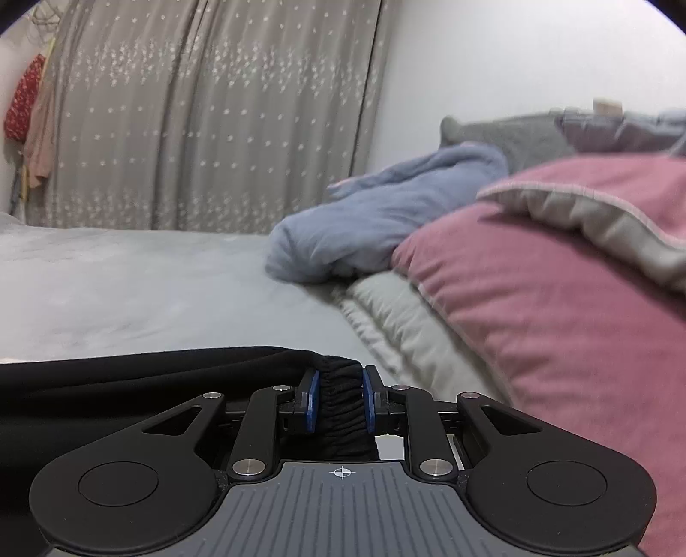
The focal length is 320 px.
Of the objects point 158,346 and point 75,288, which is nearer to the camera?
point 158,346

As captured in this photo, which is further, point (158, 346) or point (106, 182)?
point (106, 182)

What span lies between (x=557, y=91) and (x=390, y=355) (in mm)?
1114

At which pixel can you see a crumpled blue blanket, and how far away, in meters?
[386,219], 0.668 meters

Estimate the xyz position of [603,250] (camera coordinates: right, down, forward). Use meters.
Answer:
(0.228, -0.044, 0.213)

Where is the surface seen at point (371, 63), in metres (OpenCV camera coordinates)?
(0.171, -1.601, 1.734)

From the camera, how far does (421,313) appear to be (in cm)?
40.9

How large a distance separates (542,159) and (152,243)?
1.165 meters

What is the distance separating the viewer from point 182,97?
138.6cm

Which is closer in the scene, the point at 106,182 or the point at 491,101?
the point at 491,101

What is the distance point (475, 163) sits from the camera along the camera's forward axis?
2.835ft

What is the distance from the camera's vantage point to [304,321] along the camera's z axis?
537 millimetres

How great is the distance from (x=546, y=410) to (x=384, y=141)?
192.0 centimetres

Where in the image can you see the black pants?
(129, 377)

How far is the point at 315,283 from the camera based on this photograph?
70.9 cm

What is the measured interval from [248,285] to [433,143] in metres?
1.235

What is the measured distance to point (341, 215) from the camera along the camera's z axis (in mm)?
654

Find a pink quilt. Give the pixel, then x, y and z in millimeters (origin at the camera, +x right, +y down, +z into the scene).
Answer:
(558,309), at (166, 8, 211)

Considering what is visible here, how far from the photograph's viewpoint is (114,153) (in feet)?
4.549

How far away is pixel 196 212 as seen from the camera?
5.593 feet
